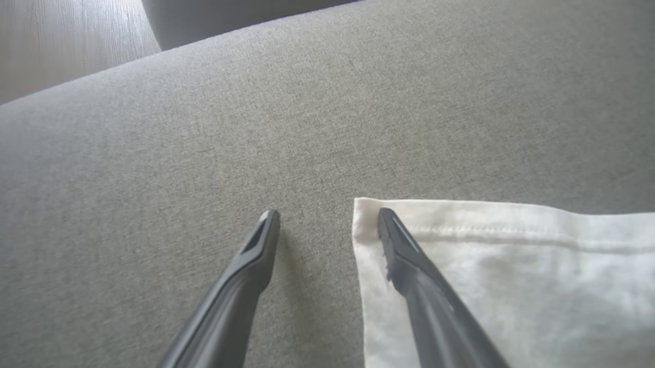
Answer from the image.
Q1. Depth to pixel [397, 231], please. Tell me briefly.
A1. I'd say 8.8 cm.

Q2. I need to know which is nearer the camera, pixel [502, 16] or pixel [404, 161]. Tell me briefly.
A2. Pixel [404, 161] sits closer.

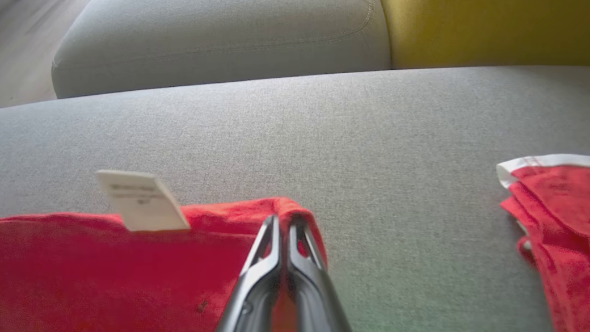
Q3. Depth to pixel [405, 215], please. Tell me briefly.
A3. I'd say 17.8 cm.

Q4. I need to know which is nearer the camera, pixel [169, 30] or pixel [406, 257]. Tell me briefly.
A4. Pixel [406, 257] sits closer.

